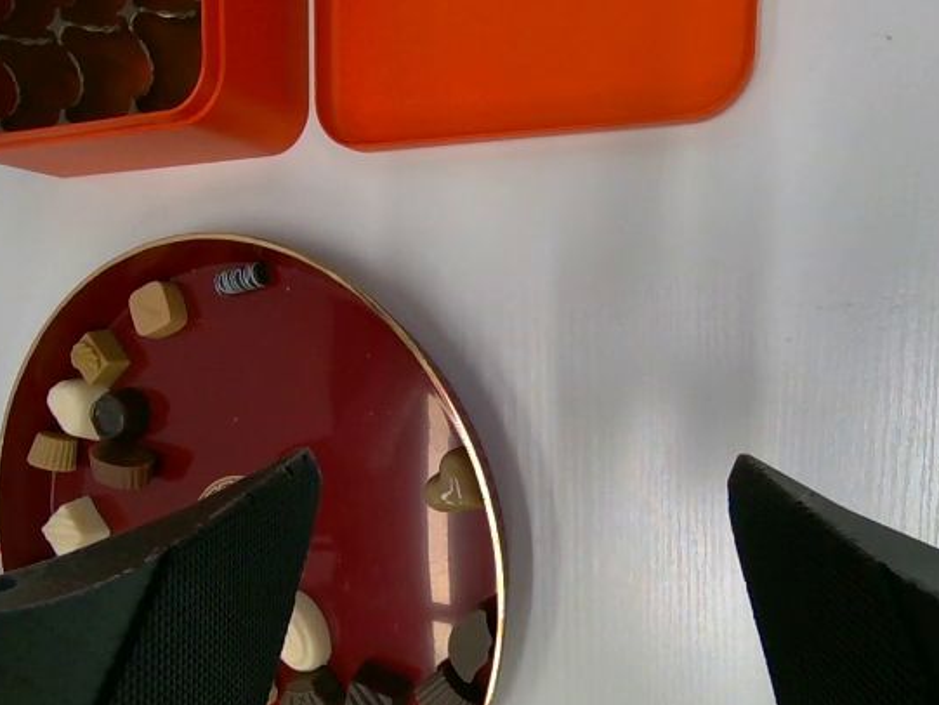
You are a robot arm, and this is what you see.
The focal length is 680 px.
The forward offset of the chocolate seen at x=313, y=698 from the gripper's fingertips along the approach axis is 0.7 cm.
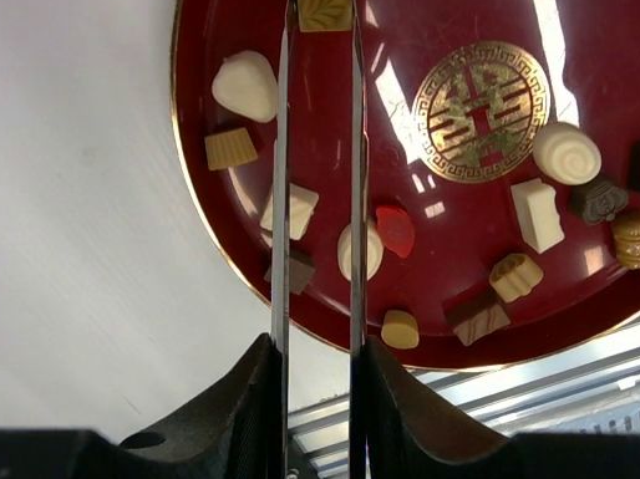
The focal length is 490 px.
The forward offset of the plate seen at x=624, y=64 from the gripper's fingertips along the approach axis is 15.2 cm.
